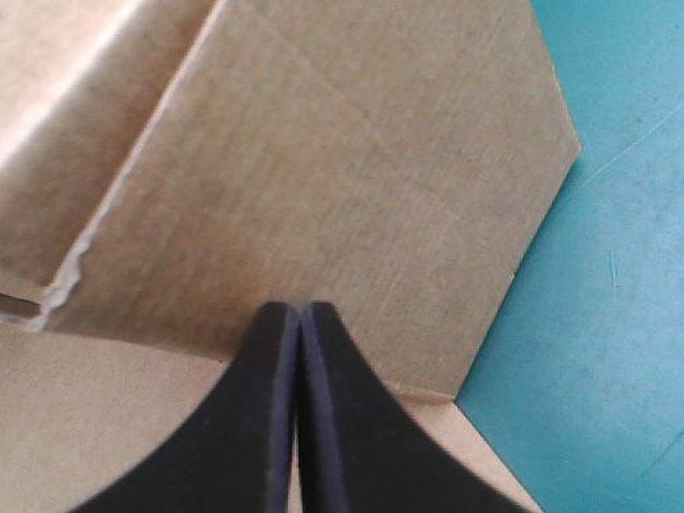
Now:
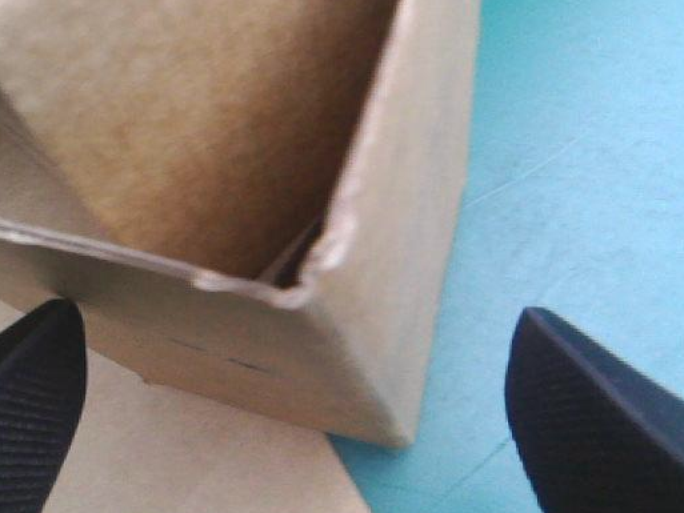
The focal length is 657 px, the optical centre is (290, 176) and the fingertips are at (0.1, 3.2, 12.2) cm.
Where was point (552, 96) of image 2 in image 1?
[669, 34]
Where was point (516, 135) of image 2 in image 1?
[635, 87]
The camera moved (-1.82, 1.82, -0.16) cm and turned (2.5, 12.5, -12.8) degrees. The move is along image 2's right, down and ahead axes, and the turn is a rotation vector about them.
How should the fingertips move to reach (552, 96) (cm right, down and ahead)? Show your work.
In image 1: (669, 34)
Lens distortion: small
Without the rotation = (669, 34) rotated by (-2.5, -12.5, 12.8) degrees = (512, 139)
Disparity in y = 139 - 96 = 43 px
Pixels from centre = 139 - 176 = -37 px
Depth = (focal length * move down - pixels from centre * move ahead) / disparity = (657 * 1.82 - (-37) * (-0.16)) / 43 = (1195.74 - 5.92) / 43 = 1189.82 / 43 = 27.7 cm
Right of the camera = (x - centre x) * depth / focal length = (552 - 290) * 27.7 / 657 = 11.0 cm
Down from the camera = (y - centre y) * depth / focal length = (96 - 176) * 27.7 / 657 = -3.4 cm
Offset = (right, down, depth) - fingertips = (11.0, -3.4, 27.7) - (0.1, 3.2, 12.2) = (10.9, -6.6, 15.5) cm
Would the fingertips close on that exact spot? no
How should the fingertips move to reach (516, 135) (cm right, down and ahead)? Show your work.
In image 1: (635, 87)
Lens distortion: small
Without the rotation = (635, 87) rotated by (-2.5, -12.5, 12.8) degrees = (476, 179)
Disparity in y = 179 - 135 = 44 px
Pixels from centre = 179 - 176 = 3 px
Depth = (focal length * move down - pixels from centre * move ahead) / disparity = (657 * 1.82 - 3 * (-0.16)) / 44 = (1195.74 - (-0.48)) / 44 = 1196.22 / 44 = 27.2 cm
Right of the camera = (x - centre x) * depth / focal length = (516 - 290) * 27.2 / 657 = 9.4 cm
Down from the camera = (y - centre y) * depth / focal length = (135 - 176) * 27.2 / 657 = -1.7 cm
Offset = (right, down, depth) - fingertips = (9.4, -1.7, 27.2) - (0.1, 3.2, 12.2) = (9.3, -4.9, 15.0) cm
Would the fingertips close on that exact spot? no
